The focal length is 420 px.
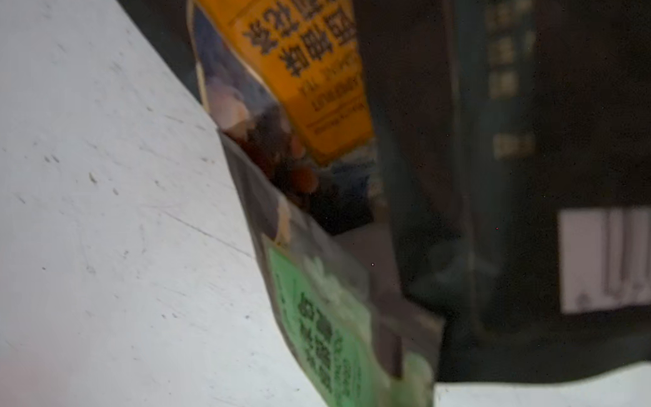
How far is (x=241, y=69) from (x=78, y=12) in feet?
0.181

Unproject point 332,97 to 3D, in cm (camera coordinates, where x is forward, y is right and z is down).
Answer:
(9.5, 0.2, -2.1)

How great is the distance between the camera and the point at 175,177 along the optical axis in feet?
0.476

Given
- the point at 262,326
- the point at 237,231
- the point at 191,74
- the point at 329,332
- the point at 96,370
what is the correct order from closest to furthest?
the point at 329,332
the point at 191,74
the point at 237,231
the point at 262,326
the point at 96,370

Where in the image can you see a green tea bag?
[345, 331]

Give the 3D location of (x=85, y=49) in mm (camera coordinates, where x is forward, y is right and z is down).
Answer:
(136, -64, -39)

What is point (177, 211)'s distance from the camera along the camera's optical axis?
0.504 feet

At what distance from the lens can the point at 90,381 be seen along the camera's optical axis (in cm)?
29.1

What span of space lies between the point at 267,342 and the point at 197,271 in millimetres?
36

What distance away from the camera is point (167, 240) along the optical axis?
16.6cm

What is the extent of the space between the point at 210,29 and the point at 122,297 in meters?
0.144

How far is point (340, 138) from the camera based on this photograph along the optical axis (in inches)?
3.94

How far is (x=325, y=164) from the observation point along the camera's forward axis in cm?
10.6

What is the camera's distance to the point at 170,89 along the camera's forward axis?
0.126 m

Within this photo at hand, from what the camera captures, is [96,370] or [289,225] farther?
[96,370]

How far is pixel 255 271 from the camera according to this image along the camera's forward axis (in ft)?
0.489

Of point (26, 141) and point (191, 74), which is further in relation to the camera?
point (26, 141)
